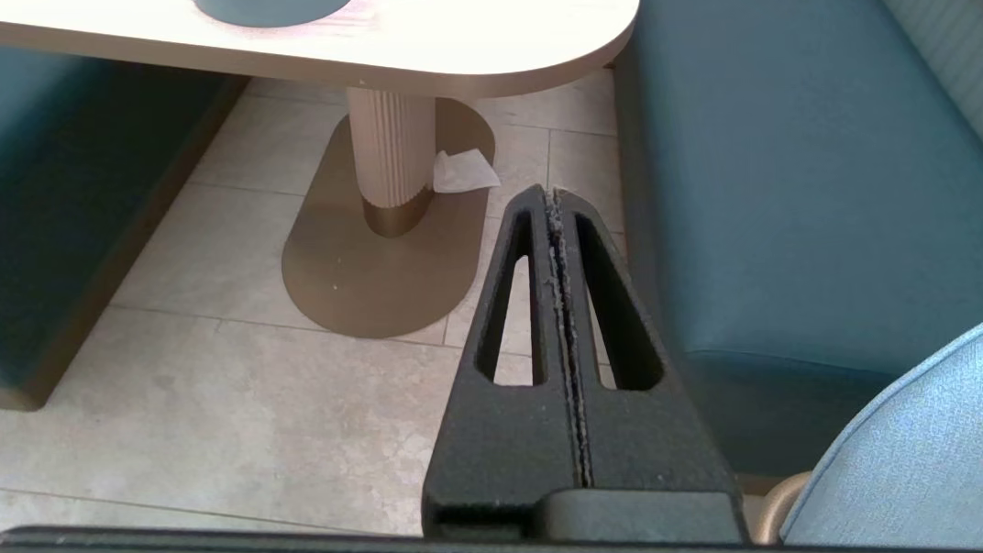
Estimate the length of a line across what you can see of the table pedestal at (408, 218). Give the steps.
Real size ≈ 38.1 cm
Edge pixels: (303, 201), (482, 231)
Size in pixels = √((482 - 303)² + (231 - 201)²) = 181 px
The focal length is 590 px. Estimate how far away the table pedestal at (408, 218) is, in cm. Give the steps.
Depth = focal length × real size / size in pixels = 590 × 38.1 / 181 = 124.2 cm
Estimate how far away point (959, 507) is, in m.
0.29
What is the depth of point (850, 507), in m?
0.33
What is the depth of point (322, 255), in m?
1.15
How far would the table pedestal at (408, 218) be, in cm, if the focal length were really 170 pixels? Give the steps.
Depth = focal length × real size / size in pixels = 170 × 38.1 / 181 = 35.8 cm
